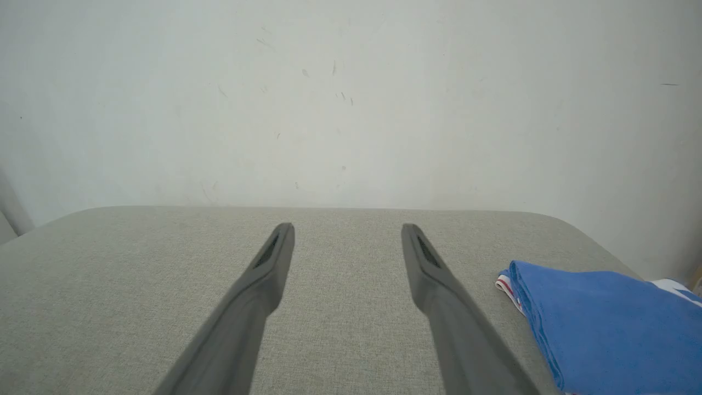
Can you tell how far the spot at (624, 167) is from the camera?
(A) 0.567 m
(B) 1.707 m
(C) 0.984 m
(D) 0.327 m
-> (A) 0.567 m
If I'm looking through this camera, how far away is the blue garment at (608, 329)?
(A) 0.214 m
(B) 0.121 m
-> (A) 0.214 m
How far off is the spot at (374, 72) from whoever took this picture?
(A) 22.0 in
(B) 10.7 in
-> (A) 22.0 in
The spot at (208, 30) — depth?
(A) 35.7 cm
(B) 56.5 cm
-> (B) 56.5 cm
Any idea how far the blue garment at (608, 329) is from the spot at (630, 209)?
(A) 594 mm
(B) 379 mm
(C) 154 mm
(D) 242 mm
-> (A) 594 mm
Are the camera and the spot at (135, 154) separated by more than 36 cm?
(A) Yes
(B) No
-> (A) Yes
